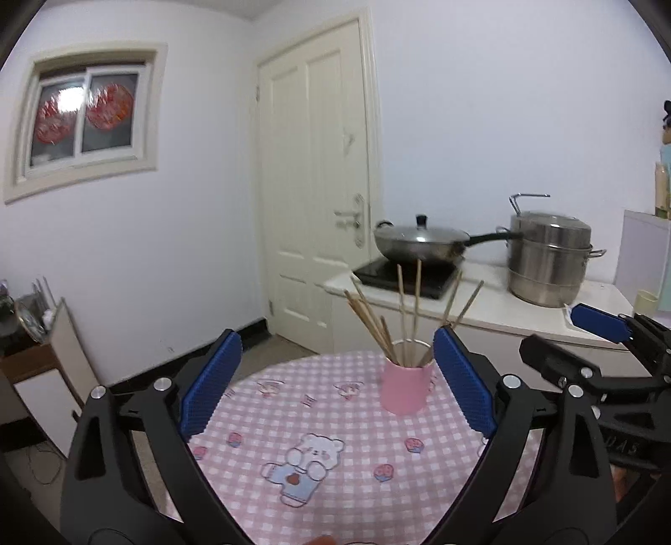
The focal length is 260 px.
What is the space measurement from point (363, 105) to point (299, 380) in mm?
1168

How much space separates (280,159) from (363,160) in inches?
23.32

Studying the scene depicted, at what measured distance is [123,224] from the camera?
104.2 cm

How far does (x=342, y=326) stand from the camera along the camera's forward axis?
0.794 metres

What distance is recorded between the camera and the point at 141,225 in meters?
1.135

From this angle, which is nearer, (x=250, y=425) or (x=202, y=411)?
(x=202, y=411)

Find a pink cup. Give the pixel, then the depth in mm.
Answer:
(405, 388), 354 mm

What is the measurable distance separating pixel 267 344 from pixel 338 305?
127.9 centimetres

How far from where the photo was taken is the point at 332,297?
79.0cm

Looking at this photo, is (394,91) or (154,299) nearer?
(394,91)

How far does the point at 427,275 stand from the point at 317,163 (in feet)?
2.972

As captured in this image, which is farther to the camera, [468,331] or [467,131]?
[467,131]

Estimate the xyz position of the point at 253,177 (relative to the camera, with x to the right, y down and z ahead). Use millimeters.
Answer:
(-587, -566, 1676)

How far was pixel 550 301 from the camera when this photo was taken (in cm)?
52.8

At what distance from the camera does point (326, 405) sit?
15.98 inches

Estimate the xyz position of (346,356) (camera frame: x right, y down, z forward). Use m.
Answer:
(0.019, 0.218, 0.552)

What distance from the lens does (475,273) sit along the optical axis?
854mm

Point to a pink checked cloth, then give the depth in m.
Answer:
(335, 473), 0.265 m

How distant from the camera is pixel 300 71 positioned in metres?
1.244
